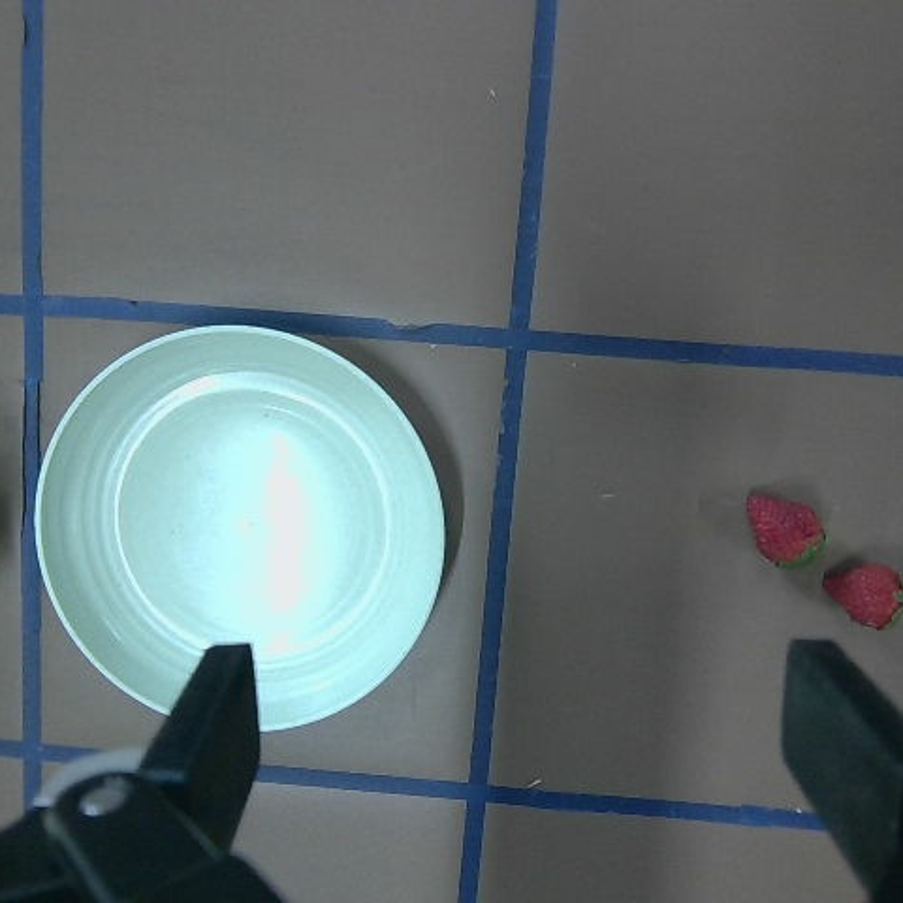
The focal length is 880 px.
Input: Want the plate located at (237, 488) farther from the image centre? Push it from which side, right or left?
Output: right
Input: To slide the strawberry located at (873, 593) toward the centre of the photo, which side of it should I push, right or left?
Output: right
Input: If an object sitting exactly at the photo's centre swapped places with the strawberry located at (873, 593), which way would the strawberry located at (873, 593) move, left or right?
Output: left
